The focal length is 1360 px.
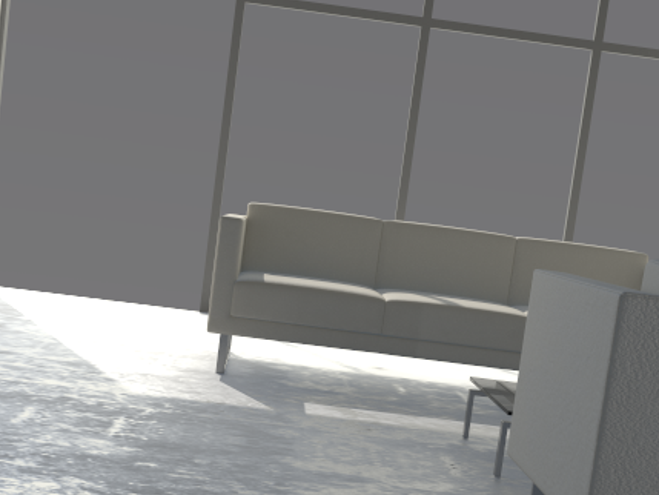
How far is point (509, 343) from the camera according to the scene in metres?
5.16

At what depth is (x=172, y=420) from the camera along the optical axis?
3.96 m

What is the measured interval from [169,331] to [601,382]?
167 inches

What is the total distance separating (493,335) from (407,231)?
765mm

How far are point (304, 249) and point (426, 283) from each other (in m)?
0.53

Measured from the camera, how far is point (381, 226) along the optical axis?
574 cm

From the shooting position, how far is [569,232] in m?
7.73

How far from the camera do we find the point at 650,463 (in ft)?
7.74

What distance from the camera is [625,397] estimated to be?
2352 mm

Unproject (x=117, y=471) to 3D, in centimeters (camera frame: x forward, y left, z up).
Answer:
(316, 50, -52)

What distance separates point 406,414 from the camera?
470cm

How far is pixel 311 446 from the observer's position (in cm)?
382

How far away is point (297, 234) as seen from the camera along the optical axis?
571cm

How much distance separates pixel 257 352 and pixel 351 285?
784 mm

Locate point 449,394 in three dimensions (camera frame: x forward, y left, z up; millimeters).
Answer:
(5420, -479, -587)

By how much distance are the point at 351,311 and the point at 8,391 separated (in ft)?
4.88

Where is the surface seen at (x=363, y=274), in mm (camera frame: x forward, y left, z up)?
(5735, -142, -115)

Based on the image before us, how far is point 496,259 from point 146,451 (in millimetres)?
2632
